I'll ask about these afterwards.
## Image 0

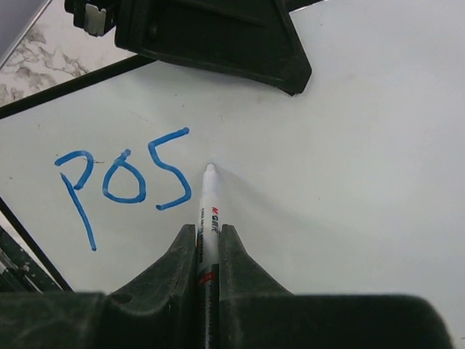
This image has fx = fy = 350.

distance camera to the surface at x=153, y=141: 182 millimetres
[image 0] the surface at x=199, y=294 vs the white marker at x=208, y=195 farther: The white marker at x=208, y=195
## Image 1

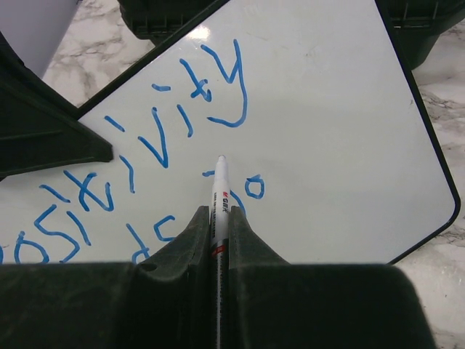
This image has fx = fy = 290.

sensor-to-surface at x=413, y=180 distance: 273 millimetres
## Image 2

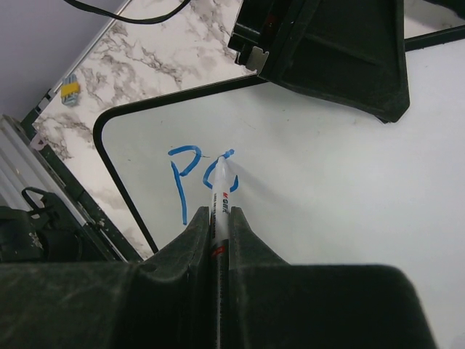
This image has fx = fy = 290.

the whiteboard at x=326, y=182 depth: 187 millimetres
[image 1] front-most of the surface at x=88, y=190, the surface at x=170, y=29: The surface at x=88, y=190
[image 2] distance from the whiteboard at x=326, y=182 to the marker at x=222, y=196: 81 millimetres
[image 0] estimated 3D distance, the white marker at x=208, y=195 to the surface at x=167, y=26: 72 millimetres
